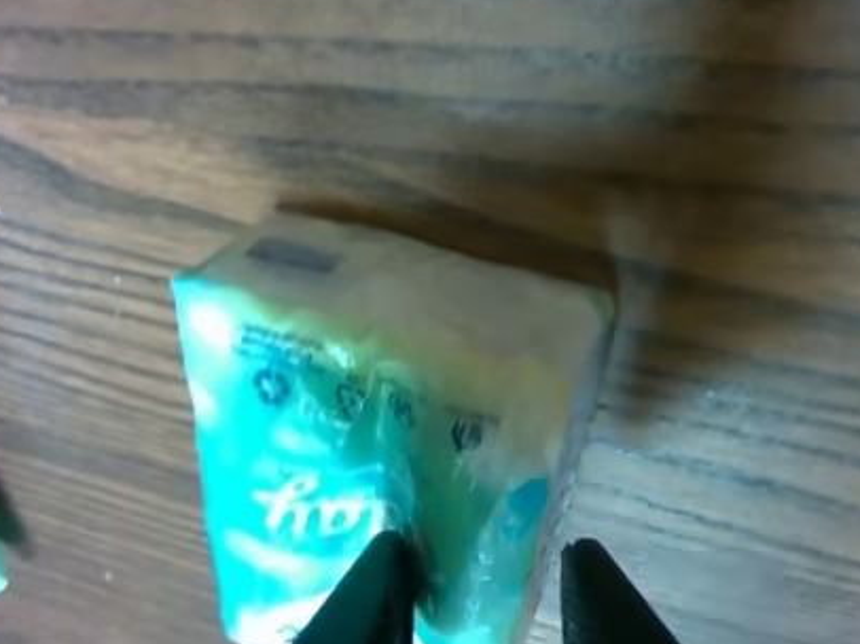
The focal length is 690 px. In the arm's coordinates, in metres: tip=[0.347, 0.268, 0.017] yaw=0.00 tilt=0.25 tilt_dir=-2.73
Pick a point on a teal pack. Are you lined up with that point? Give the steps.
Teal pack: pixel (392, 361)
Where the gripper would land: (505, 571)
Gap right in the picture ≈ -0.012 m
Gap up in the picture ≈ 0.035 m
Picture right, in the arm's axes = (cos(yaw), sin(yaw)) = (cos(0.00), sin(0.00)) = (1.000, 0.000)
Picture up, in the arm's axes = (-sin(yaw), cos(yaw)) = (0.000, 1.000)
Move = gap right * picture right + gap up * picture up = -0.012 * (1.000, 0.000) + 0.035 * (0.000, 1.000) = (-0.012, 0.035) m
Goal = tip + move = (0.347, 0.268) + (-0.012, 0.035) = (0.335, 0.303) m
Length of the move = sqrt((-0.012)^2 + 0.035^2) = 0.037 m
Lined up (within 0.02 m)? 0.037 >= 0.02, so no
